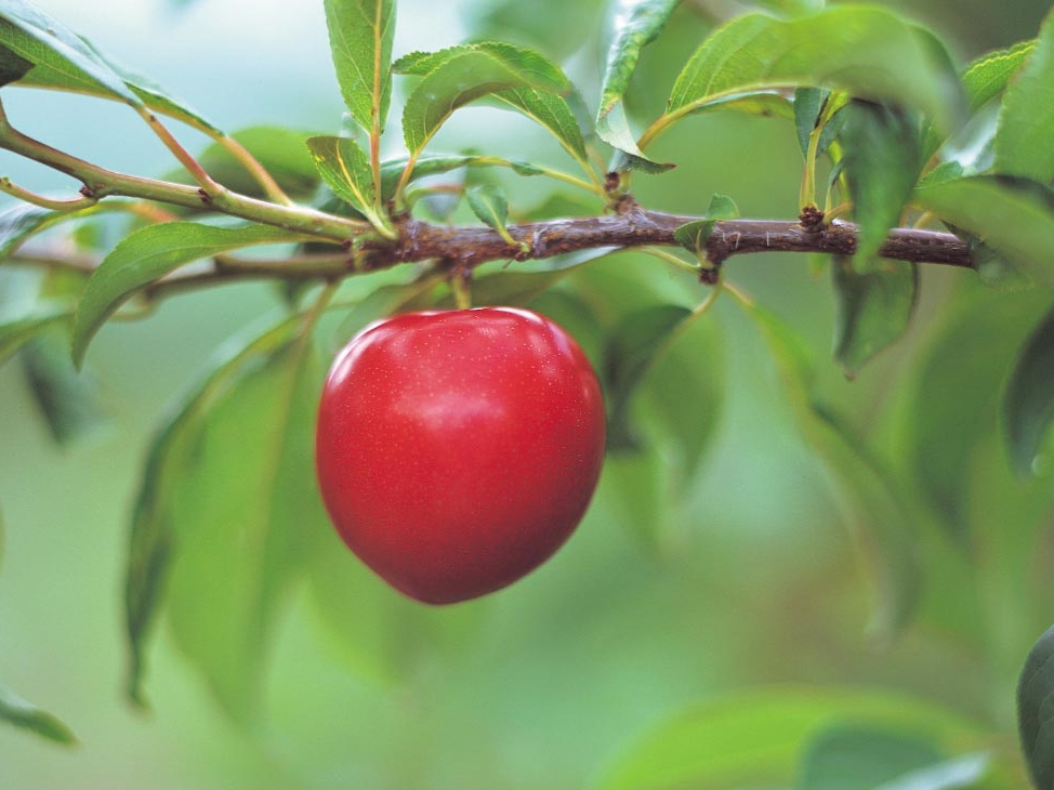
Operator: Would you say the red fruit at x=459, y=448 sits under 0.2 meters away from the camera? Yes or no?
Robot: No.
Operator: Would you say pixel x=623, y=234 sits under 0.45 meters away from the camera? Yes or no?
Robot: Yes.
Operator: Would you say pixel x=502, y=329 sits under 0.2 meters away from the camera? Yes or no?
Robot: No.
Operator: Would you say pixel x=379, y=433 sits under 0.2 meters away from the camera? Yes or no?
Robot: No.
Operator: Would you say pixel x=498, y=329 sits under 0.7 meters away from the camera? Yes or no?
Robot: Yes.
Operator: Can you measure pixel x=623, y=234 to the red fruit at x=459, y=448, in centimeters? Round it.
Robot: About 5 centimeters.
